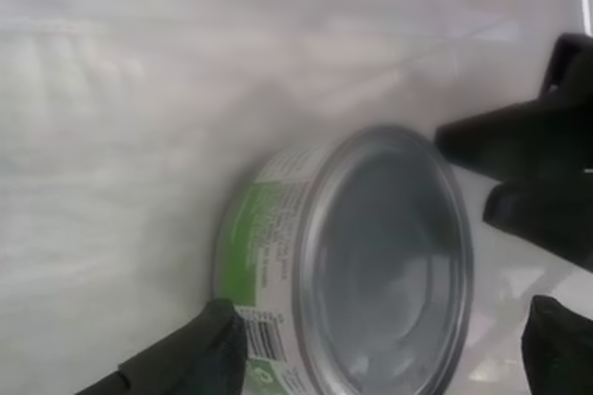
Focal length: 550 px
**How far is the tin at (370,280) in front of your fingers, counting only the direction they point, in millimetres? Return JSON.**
{"answer_mm": 34}

